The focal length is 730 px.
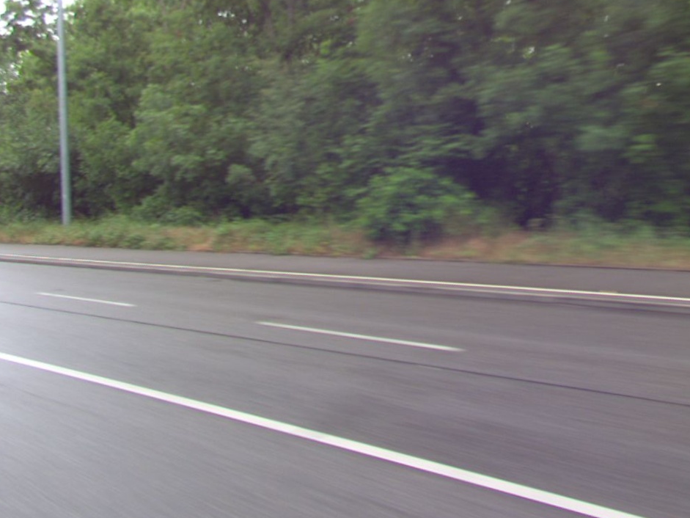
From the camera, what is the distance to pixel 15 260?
2266 cm

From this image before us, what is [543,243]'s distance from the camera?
13.7m

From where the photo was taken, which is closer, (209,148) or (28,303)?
(28,303)

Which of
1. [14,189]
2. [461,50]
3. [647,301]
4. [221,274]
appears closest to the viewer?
[647,301]

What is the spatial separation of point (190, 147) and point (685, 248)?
1537 centimetres

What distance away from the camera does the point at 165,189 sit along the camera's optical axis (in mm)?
25167

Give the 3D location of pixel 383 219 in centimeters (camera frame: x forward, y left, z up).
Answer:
(1618, -89, 85)

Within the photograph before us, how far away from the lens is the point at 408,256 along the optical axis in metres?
15.9

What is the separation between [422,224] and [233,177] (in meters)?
7.85

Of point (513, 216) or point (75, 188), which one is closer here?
point (513, 216)

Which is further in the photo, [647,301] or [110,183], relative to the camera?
[110,183]

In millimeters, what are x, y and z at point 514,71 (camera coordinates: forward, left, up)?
(14691, -3527, 3775)

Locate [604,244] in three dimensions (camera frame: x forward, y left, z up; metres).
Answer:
(13.57, -4.96, 0.25)

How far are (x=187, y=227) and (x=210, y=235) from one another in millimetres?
2661

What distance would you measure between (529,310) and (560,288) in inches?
51.2

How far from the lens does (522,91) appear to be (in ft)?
47.2

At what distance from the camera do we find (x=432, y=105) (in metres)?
16.5

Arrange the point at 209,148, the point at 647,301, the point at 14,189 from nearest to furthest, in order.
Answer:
1. the point at 647,301
2. the point at 209,148
3. the point at 14,189

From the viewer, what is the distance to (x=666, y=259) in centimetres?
1219

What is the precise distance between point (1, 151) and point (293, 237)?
18.1 meters

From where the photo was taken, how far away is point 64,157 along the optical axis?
28345 millimetres

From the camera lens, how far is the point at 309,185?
2000 centimetres

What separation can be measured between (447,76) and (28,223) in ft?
63.4
